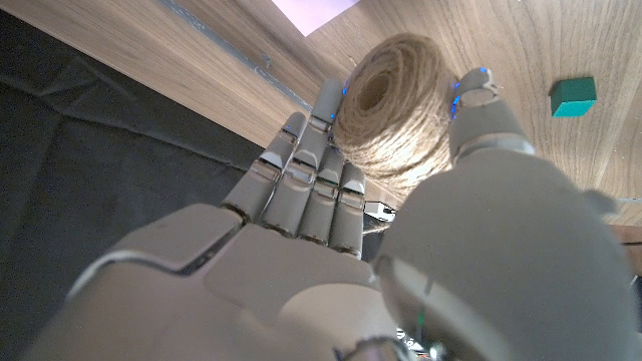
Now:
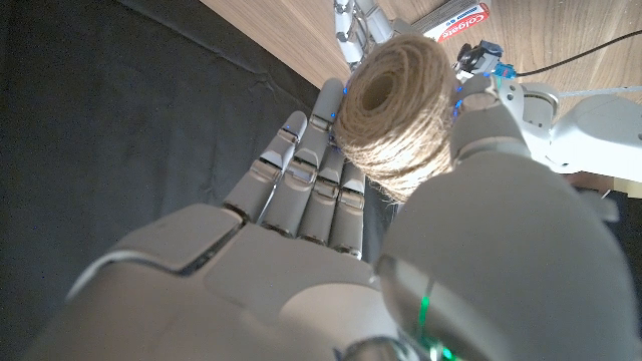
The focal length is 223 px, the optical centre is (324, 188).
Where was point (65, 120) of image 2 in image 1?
[72, 245]
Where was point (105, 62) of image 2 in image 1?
[121, 186]
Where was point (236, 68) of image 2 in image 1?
[243, 174]
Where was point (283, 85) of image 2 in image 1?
hidden
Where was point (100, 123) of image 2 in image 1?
[105, 244]
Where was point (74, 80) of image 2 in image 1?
[89, 207]
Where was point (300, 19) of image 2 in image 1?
hidden
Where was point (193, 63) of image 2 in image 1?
[202, 176]
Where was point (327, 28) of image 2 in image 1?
hidden
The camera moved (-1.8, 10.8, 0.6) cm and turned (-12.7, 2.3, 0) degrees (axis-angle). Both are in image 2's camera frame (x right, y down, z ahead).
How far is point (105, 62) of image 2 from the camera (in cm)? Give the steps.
In image 1: (121, 186)
Lens distortion: small, but non-square pixels can throw off triangulation
Estimated depth ≈ 38.4 cm
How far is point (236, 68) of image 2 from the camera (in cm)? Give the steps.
In image 1: (243, 174)
Lens distortion: small, but non-square pixels can throw off triangulation
Estimated depth ≈ 52.8 cm
